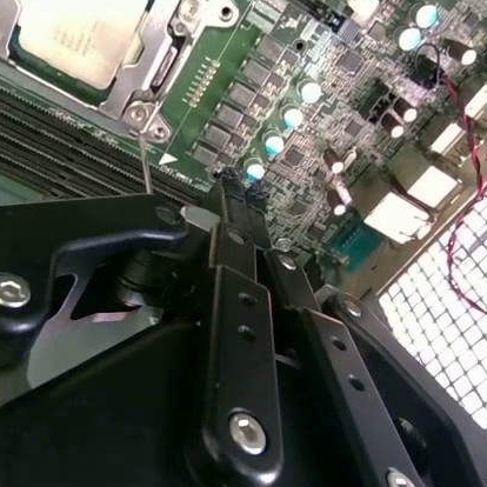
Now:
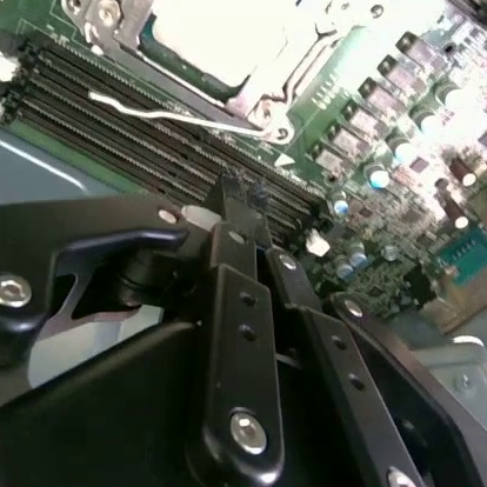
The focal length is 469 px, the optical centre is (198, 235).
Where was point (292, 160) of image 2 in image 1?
[174, 158]
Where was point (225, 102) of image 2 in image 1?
[97, 106]
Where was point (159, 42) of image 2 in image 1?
[28, 52]
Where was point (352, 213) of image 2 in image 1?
hidden
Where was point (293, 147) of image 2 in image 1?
[173, 145]
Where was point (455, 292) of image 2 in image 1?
[348, 279]
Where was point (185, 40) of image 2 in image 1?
[50, 48]
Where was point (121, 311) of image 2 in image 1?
on the gripper
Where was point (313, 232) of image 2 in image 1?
hidden
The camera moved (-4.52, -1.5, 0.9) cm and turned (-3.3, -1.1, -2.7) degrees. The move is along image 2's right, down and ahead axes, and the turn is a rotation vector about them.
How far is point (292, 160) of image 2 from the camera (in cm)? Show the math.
Same point in image 1: (174, 158)
Lens distortion: small
Without the rotation = (174, 158) rotated by (3.3, 1.1, 2.7) degrees = (187, 129)
Disparity in x = 187 - 292 = -105 px
Pixels from centre = 187 - 198 = -11 px
Depth = (focal length * move right - pixels from centre * move ahead) / disparity = (469 * (-4.52) - (-11) * 0.9) / (-105) = (-2119.88 - (-9.9)) / (-105) = -2109.98 / (-105) = 20.1 cm
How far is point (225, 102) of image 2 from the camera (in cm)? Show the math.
Same point in image 1: (97, 106)
Lens distortion: small
Without the rotation = (97, 106) rotated by (3.3, 1.1, 2.7) degrees = (112, 73)
Disparity in x = 112 - 225 = -113 px
Pixels from centre = 112 - 198 = -86 px
Depth = (focal length * move right - pixels from centre * move ahead) / disparity = (469 * (-4.52) - (-86) * 0.9) / (-113) = (-2119.88 - (-77.4)) / (-113) = -2042.48 / (-113) = 18.1 cm
